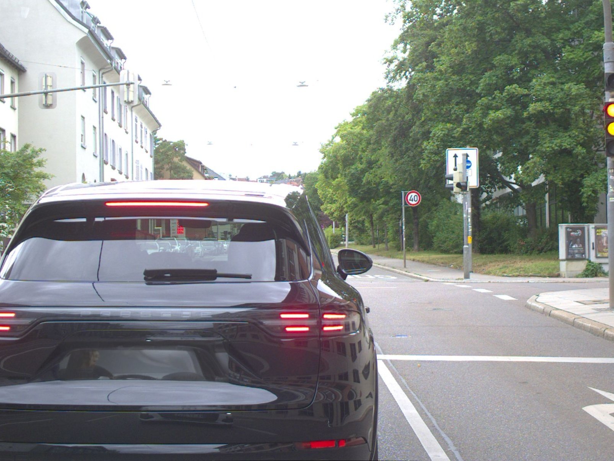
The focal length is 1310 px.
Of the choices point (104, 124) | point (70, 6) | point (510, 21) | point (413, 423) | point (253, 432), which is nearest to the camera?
point (253, 432)

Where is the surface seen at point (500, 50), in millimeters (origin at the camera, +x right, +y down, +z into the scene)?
(6711, -6175, 45469)

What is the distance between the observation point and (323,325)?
5.57 m

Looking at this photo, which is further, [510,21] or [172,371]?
[510,21]

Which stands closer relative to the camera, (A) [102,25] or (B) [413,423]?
(B) [413,423]

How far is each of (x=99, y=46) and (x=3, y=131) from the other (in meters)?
10.9

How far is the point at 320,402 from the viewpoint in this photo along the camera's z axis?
5432mm

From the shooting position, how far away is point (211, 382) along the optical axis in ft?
17.5

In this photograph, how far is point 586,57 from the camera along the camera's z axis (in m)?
41.2

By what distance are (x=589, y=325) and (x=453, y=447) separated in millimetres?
9678

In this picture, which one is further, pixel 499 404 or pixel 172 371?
pixel 499 404

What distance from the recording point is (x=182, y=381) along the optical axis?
17.5 feet

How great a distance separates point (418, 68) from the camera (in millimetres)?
50869

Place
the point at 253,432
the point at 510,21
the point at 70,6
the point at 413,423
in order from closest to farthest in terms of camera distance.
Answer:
the point at 253,432 → the point at 413,423 → the point at 510,21 → the point at 70,6

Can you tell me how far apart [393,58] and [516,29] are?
19758 mm

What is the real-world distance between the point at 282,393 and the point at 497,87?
124ft

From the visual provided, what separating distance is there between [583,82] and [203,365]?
37.8 metres

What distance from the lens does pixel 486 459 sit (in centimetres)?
831

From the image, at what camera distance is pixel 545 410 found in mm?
10459

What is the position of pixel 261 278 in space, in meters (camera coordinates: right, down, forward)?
(-0.19, 0.20, 5.42)

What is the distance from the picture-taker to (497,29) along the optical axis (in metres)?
43.6

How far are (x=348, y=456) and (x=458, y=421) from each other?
4.49m

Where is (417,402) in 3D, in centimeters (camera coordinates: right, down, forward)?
(90, 139, 1074)
